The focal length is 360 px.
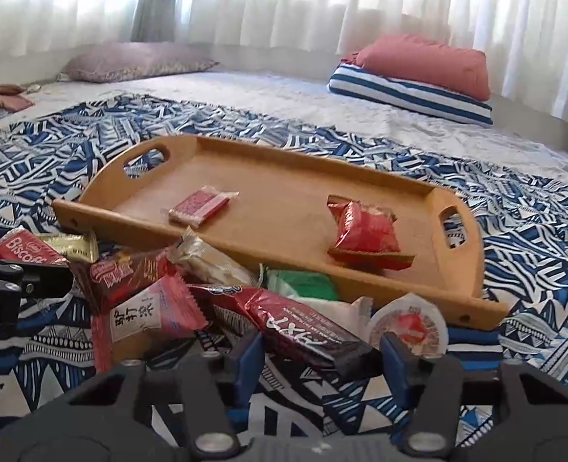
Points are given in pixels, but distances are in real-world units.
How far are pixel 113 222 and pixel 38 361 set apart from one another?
0.430 feet

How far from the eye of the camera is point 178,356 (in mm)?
188

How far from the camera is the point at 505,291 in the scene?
0.280m

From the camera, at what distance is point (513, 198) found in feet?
1.722

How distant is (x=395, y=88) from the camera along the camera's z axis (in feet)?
4.045

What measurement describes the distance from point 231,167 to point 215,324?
278mm

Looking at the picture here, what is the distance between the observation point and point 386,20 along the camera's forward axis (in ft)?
4.804

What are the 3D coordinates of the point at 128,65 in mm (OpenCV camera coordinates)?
(-645, -670, 1283)

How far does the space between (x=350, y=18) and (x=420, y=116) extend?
0.708 metres

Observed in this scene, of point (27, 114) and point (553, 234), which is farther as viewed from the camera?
point (27, 114)

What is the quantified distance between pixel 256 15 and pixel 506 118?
132.7 centimetres

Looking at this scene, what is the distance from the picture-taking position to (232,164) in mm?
450

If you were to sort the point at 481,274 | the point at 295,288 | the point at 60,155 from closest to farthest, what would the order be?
the point at 295,288 < the point at 481,274 < the point at 60,155

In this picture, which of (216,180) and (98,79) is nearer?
(216,180)

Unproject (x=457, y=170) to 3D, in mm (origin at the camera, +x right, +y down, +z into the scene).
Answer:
(308, -112, 596)

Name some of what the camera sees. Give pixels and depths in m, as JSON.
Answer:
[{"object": "dark red bar", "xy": [297, 324], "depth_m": 0.139}]

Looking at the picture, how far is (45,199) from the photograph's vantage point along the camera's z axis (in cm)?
30.3

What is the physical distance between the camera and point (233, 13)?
5.337 feet
